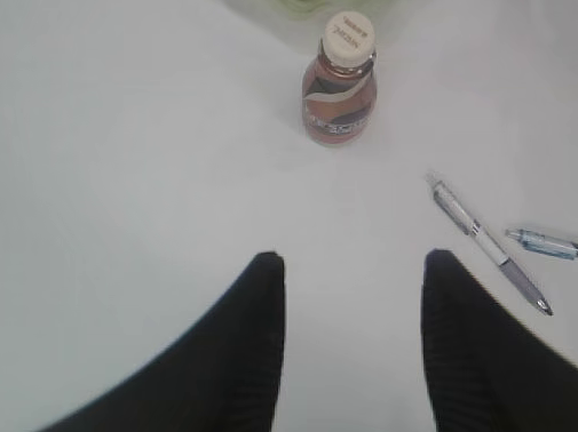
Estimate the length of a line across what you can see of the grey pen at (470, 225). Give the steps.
Physical size: about 14.7 cm
Edge pixels: (427, 178), (550, 315)
Apparent size = sqrt((550 - 427)^2 + (315 - 178)^2) = 184 px
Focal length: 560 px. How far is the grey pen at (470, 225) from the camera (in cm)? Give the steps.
Depth = focal length * physical size / apparent size = 560 * 14.7 / 184 = 44.7 cm
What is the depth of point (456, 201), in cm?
47.5
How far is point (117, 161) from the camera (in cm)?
46.8
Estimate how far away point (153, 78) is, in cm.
48.9
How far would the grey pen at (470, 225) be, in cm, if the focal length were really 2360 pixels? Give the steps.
Depth = focal length * physical size / apparent size = 2360 * 14.7 / 184 = 188.5 cm
